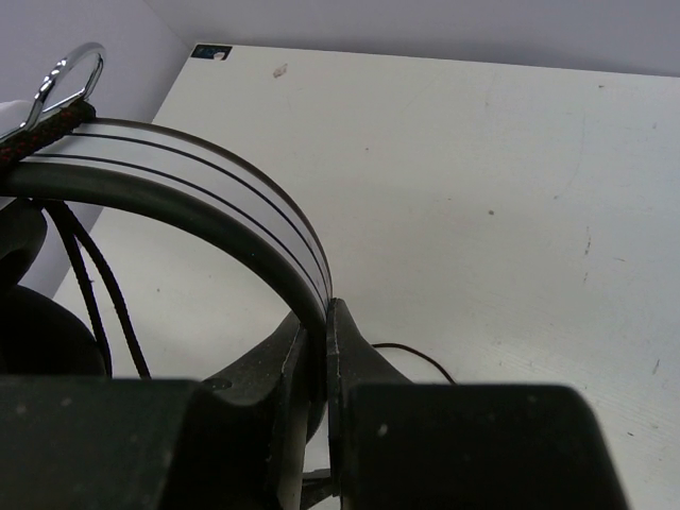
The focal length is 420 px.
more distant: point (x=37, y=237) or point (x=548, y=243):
point (x=548, y=243)
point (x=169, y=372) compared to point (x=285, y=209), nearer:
point (x=285, y=209)
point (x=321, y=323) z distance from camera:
11.3 cm
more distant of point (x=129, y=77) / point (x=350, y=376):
point (x=129, y=77)
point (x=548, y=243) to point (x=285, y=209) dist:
43.5 cm
